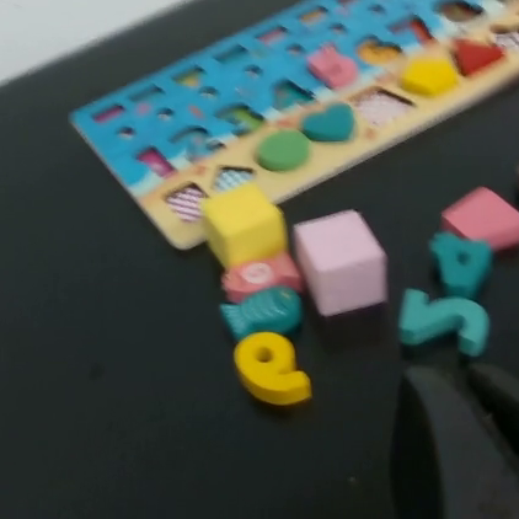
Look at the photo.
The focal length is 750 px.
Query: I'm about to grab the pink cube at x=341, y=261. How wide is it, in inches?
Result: roughly 1.7 inches
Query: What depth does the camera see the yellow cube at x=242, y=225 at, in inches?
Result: roughly 16.2 inches
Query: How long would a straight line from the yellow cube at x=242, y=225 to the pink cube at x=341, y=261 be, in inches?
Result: roughly 2.4 inches
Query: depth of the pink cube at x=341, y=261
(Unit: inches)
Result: roughly 14.8 inches
